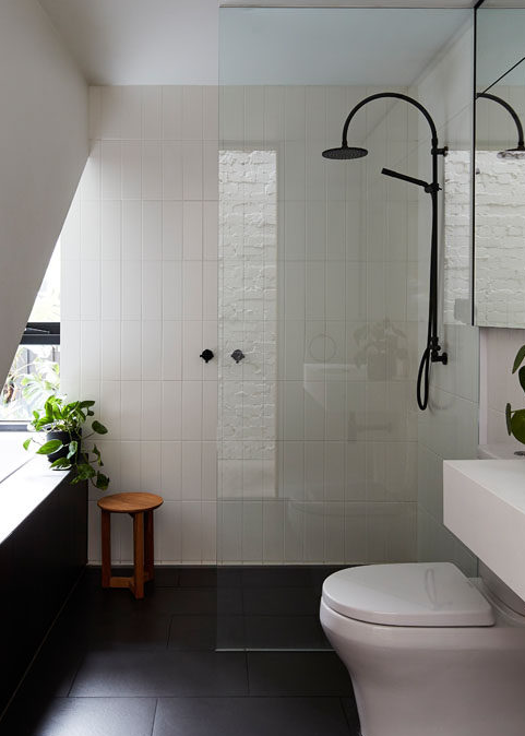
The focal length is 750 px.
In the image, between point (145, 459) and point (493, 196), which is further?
point (145, 459)

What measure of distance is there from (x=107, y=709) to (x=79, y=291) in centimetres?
201

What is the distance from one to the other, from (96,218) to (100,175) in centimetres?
22

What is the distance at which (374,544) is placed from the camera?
2778 mm

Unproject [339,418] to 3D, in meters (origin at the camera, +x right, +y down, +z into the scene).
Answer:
(0.28, 0.19, 2.76)

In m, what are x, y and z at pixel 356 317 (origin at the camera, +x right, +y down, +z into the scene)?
(0.34, -0.19, 2.71)

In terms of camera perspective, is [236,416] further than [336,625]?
Yes

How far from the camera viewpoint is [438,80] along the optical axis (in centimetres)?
266

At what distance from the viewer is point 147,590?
3.48 meters

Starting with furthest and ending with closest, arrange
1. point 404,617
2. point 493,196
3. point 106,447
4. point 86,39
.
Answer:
point 106,447
point 86,39
point 493,196
point 404,617

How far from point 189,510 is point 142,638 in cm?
90

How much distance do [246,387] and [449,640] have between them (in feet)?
3.77

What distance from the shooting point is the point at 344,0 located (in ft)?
8.72

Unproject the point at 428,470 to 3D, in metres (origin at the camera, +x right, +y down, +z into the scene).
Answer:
(0.61, 0.37, 2.77)

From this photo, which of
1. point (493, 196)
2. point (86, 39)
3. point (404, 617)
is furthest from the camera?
point (86, 39)

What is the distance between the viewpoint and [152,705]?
2.46 meters

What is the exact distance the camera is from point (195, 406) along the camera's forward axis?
3.78m

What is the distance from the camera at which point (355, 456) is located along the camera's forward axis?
277 centimetres

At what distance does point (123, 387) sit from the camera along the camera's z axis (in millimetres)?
3753

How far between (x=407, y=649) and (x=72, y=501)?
190 cm

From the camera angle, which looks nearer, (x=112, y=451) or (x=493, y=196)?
(x=493, y=196)

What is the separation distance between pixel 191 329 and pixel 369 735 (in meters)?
2.09

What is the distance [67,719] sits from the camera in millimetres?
2361
